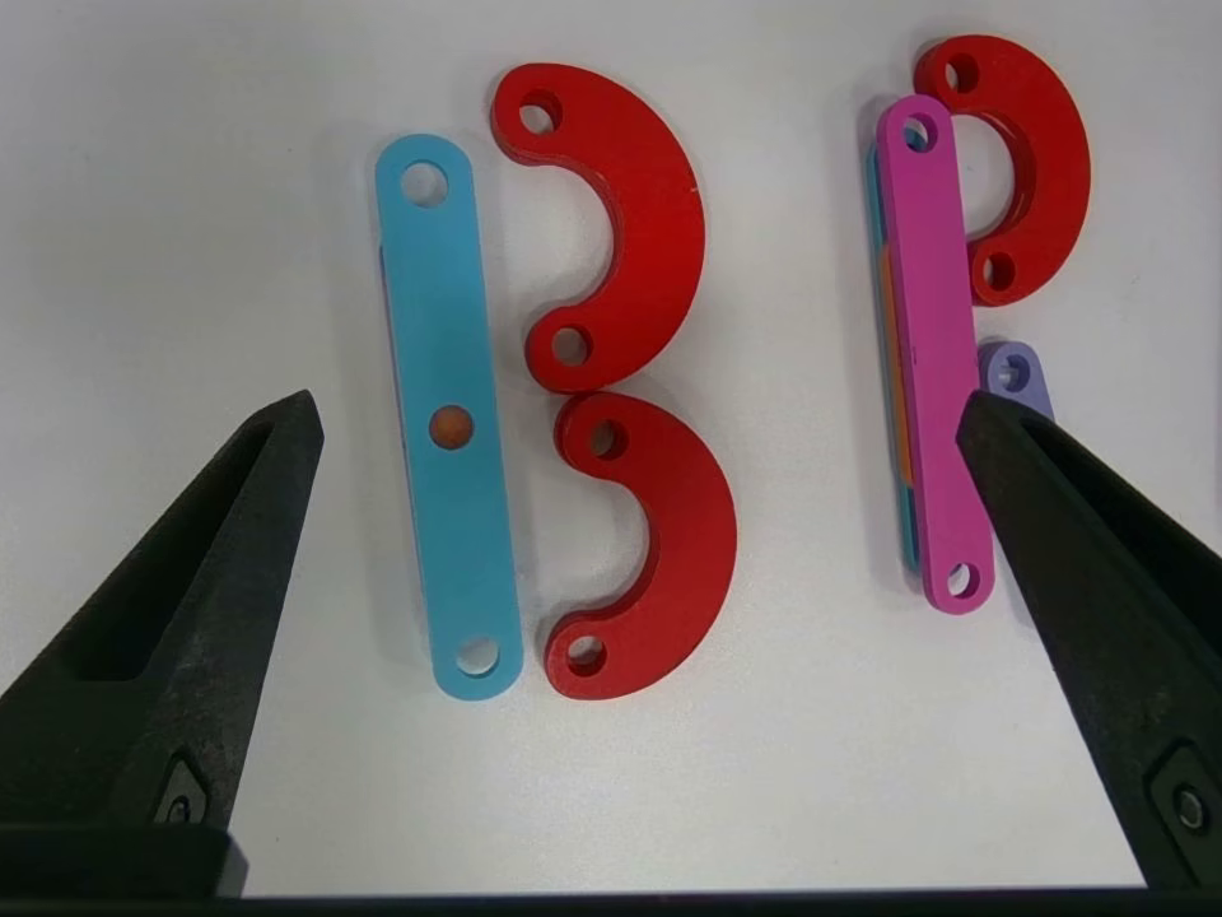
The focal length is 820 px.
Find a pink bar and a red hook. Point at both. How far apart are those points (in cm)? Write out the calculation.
Pink bar: at (915, 173), depth ≈ 19.9 cm
Red hook: at (605, 138), depth ≈ 18.2 cm
Offset in the image plane ≈ 7.6 cm
Depth offset = 19.9 − 18.2 = 1.7 cm
Total distance = √(offset in the image plane² + depth offset²) = √(7.6² + 1.7²) = 7.8 cm
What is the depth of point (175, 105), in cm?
16.6
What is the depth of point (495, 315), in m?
0.186
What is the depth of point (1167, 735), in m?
0.077
